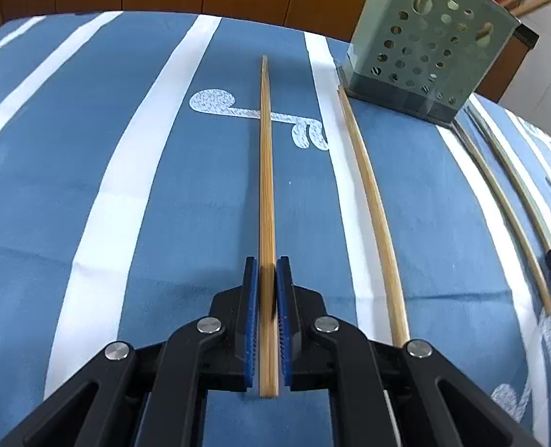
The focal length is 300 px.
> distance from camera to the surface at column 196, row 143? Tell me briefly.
Close to 168 mm.
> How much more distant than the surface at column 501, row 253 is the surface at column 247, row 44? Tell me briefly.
83 mm behind.
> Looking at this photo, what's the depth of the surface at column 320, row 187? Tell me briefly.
Around 171 mm.
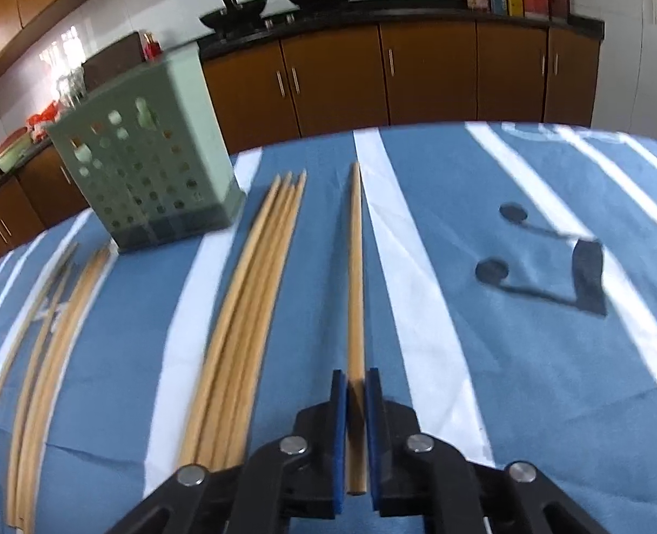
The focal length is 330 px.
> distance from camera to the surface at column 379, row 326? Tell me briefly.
Close to 162 mm.
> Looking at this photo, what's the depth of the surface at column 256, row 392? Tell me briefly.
Around 146 mm.
